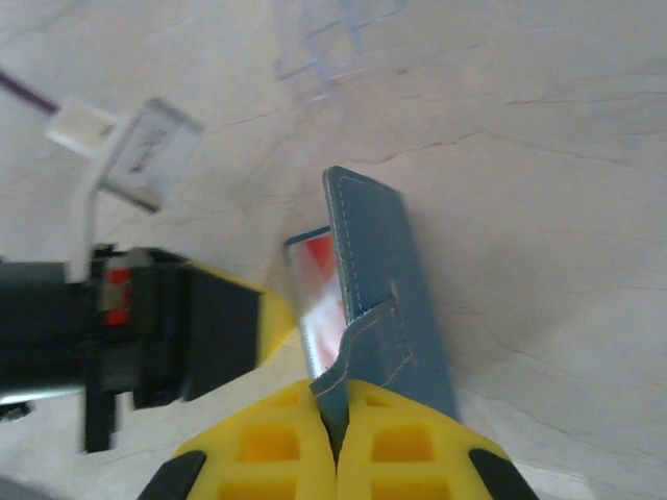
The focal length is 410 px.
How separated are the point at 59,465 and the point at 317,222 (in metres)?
0.26

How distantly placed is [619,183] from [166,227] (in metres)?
0.25

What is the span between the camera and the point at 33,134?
31.9cm

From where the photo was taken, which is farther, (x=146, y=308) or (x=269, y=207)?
(x=269, y=207)

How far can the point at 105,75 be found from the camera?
29.1 centimetres

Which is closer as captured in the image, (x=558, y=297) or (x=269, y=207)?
(x=558, y=297)

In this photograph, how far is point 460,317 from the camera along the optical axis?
0.19 metres

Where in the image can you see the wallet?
[380,271]

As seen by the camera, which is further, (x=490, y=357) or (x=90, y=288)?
(x=490, y=357)

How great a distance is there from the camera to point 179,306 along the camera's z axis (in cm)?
17.1

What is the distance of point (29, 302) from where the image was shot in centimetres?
14.9

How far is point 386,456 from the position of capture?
0.07 m

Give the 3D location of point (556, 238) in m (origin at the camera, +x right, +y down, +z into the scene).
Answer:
(0.101, -0.006, 0.180)

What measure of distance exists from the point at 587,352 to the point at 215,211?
0.680 ft

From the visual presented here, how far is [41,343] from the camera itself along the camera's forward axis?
0.15m

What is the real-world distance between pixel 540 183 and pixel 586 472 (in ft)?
0.41

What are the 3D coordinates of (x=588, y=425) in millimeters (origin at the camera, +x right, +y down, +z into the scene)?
(111, 74, 173)

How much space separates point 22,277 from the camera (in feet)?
0.51
